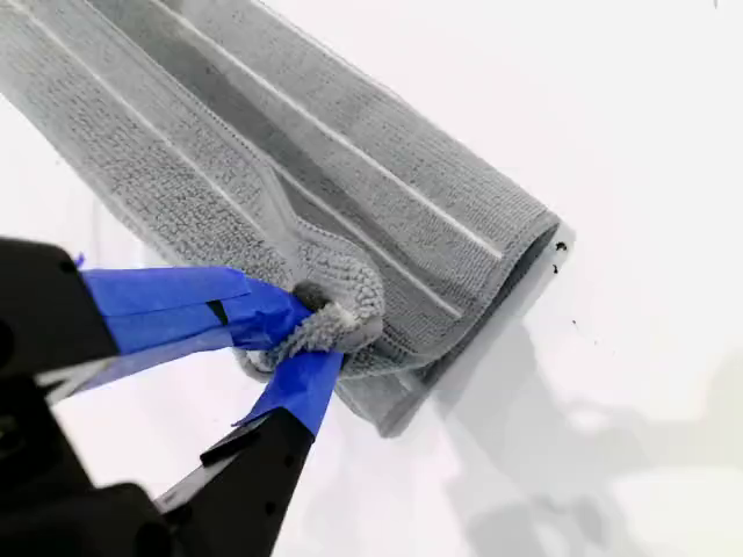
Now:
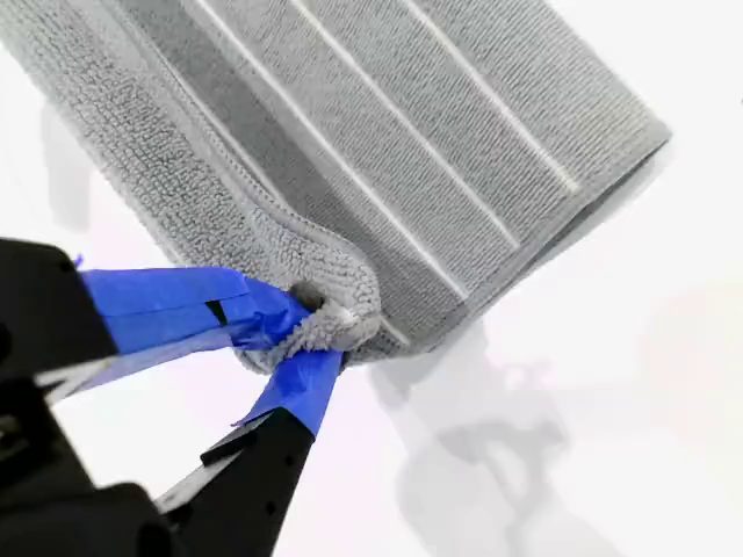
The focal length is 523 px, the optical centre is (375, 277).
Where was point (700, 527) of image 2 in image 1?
out of view
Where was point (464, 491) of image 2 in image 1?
out of view
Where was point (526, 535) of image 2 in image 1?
out of view
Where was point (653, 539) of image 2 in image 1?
out of view
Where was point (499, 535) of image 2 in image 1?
out of view
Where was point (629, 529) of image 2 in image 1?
out of view
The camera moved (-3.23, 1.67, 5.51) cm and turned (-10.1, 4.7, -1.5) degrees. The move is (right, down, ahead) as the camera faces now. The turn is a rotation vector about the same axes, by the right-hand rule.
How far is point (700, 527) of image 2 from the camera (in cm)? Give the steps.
Same point in image 1: out of view, so can't triangulate
Estimated depth ≈ 15.6 cm
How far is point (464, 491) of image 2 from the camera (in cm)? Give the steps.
Same point in image 1: out of view, so can't triangulate
Estimated depth ≈ 19.1 cm
